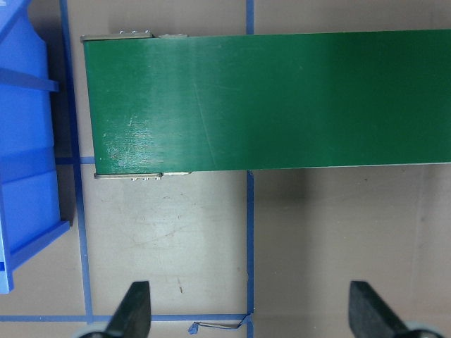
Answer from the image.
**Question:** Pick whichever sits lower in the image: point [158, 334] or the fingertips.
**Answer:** Point [158, 334].

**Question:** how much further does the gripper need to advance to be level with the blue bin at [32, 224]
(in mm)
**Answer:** 225 mm.

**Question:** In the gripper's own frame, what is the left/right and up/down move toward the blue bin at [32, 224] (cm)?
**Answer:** Left: 24.7 cm, then down: 3.4 cm.

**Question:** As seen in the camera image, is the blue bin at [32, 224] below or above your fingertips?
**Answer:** Above.

